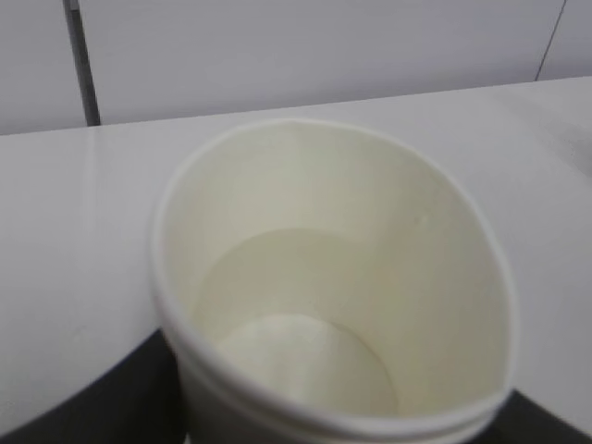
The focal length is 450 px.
1. Find the depth of the surface at column 506, row 23. [cm] No need to be exact. Number only.
38
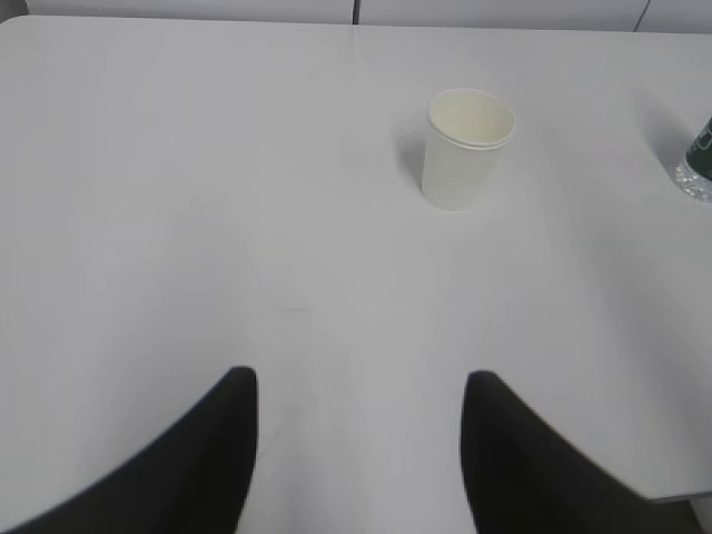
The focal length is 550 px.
2. Find the depth of the surface at column 485, row 186. [cm] No need to be exact. Number only.
47
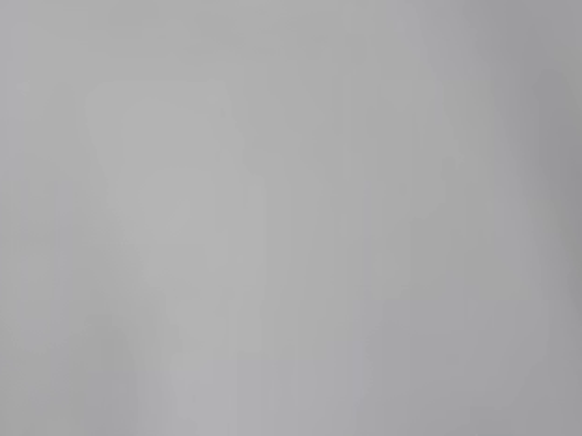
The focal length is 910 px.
3. Find the depth of the surface at column 316, row 163. [cm] No need to be exact. Number only.
46
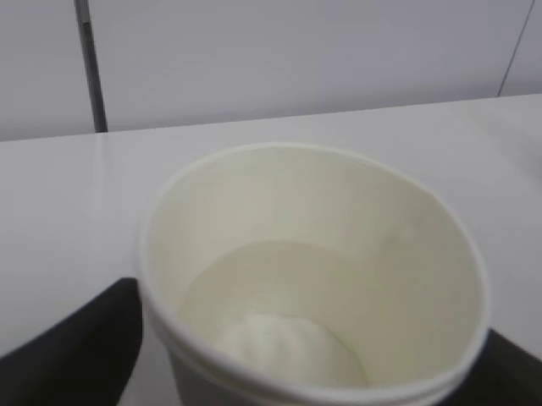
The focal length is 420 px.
4. Find the depth of the surface at column 306, row 307. [cm] No need to be exact. Number only.
16
